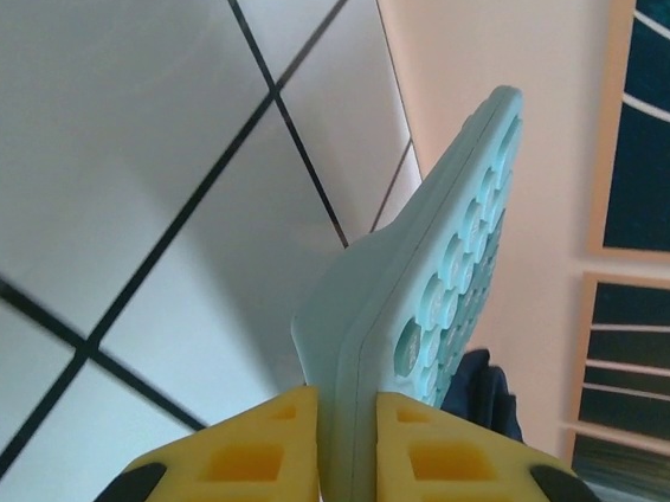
How far away does the spot at pixel [471, 174] sit from the point where this was shot? Answer in a sentence.
From the lens, the spot at pixel [471, 174] is about 12.6cm away.
Looking at this photo, is the spot at pixel [135, 84] or the spot at pixel [522, 159] farther from where the picture was taken? Answer in a sentence.
Measured from the camera, the farther of the spot at pixel [135, 84] and the spot at pixel [522, 159] is the spot at pixel [522, 159].
If you stretched a string from the spot at pixel [135, 84] straight to the spot at pixel [272, 8], how long would it be? Answer in a sentence.
From the spot at pixel [135, 84] to the spot at pixel [272, 8] it is 6.5cm.
distance from camera to the spot at pixel [272, 8]? Answer in a sentence.
From the look of it, the spot at pixel [272, 8] is 15.5cm from the camera.
Is the spot at pixel [47, 464] more than 20cm from where the picture was taken? (yes/no)
No.
Let me know the depth of the spot at pixel [469, 87]. Answer in a sentence.
The photo places the spot at pixel [469, 87] at a depth of 27.6cm.
How far does the spot at pixel [610, 62] lie from the point of view of this shot? Answer in a sentence.
The camera's distance to the spot at pixel [610, 62] comes out to 23.9cm.
